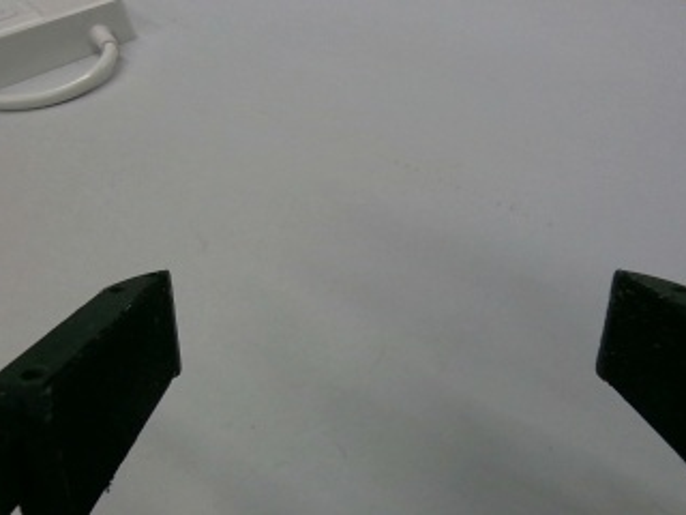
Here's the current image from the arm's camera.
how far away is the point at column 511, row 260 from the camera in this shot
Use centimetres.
16.1 centimetres, roughly.
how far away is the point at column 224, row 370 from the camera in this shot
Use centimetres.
14.0 centimetres, roughly.
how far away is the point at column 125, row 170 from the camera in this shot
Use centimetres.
20.2 centimetres, roughly.
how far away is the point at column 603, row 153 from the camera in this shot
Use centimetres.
19.6 centimetres, roughly.
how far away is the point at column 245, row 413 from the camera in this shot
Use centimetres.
13.1 centimetres, roughly.
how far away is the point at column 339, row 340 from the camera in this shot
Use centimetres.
14.5 centimetres, roughly.
